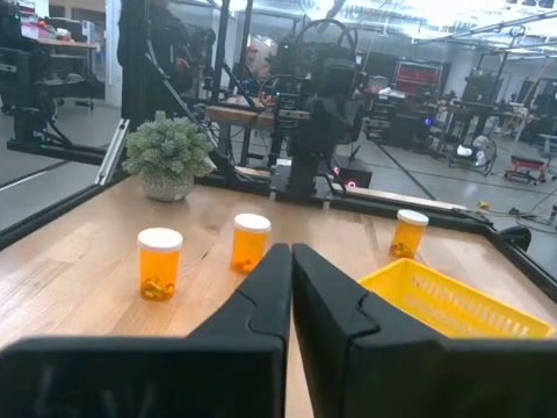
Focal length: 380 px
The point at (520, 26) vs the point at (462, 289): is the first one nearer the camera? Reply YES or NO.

NO.

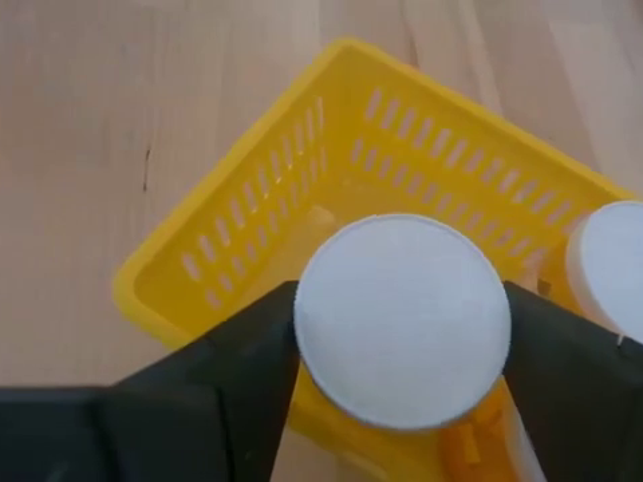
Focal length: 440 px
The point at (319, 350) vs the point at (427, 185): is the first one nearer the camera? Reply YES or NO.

YES.

